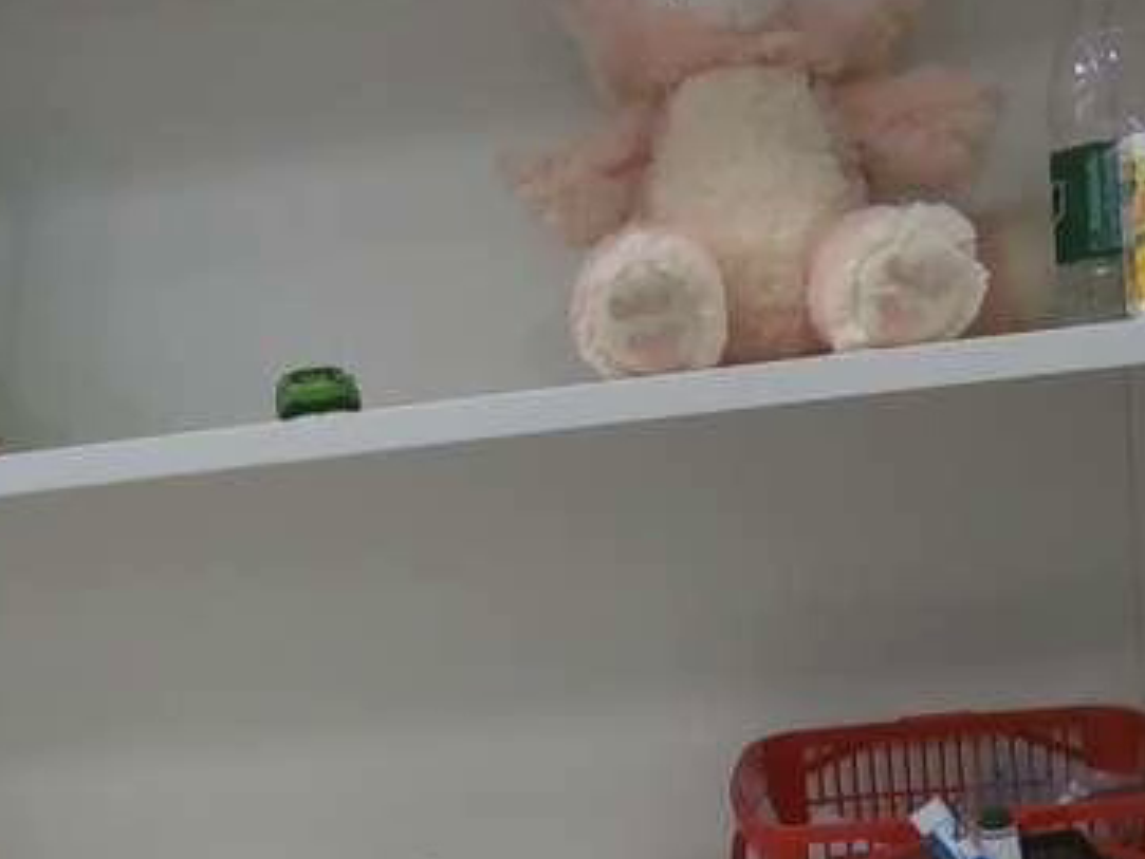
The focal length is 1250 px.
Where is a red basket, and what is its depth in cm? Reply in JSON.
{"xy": [972, 838], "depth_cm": 57.8}
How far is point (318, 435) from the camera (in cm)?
55.4
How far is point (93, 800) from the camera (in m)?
0.86
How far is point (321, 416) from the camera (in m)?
0.56
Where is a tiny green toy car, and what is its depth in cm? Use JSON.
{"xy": [315, 391], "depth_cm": 59.6}
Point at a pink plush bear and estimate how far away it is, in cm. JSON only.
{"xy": [756, 125], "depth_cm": 61.6}
